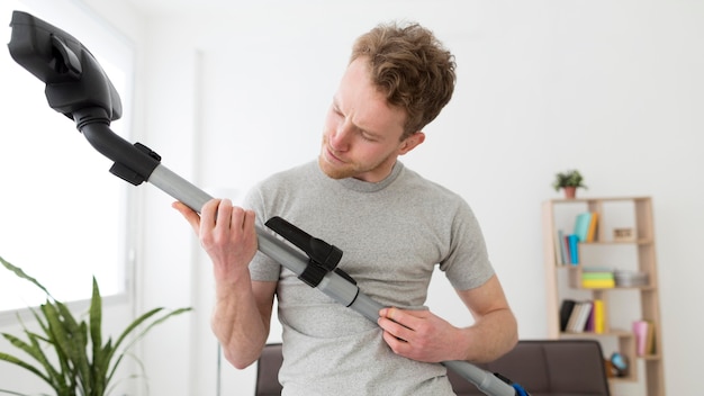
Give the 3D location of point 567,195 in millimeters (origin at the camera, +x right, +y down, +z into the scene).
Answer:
(1419, -19, 3557)

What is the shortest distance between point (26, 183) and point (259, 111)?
1.75 metres

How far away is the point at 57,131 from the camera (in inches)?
117

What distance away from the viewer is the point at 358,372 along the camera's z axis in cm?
99

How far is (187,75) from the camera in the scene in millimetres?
4027

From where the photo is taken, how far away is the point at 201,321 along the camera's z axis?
12.9 feet

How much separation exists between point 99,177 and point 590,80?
11.2 feet

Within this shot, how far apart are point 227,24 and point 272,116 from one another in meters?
0.80

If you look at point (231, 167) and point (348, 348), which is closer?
point (348, 348)

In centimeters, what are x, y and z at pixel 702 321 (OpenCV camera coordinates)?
(237, 83, 365)

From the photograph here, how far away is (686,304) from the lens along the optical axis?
3672mm

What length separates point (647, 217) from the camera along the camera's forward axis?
3.46 meters

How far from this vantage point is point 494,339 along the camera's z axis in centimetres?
114

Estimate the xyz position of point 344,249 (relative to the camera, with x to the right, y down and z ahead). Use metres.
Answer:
(-0.01, 0.10, 1.08)

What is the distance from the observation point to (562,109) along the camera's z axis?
3.86m

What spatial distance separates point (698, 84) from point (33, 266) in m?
4.33

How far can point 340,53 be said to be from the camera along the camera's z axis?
405cm

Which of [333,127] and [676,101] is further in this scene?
[676,101]

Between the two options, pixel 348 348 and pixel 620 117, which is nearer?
pixel 348 348

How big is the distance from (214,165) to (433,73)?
10.6 feet

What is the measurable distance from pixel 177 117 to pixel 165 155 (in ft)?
0.97
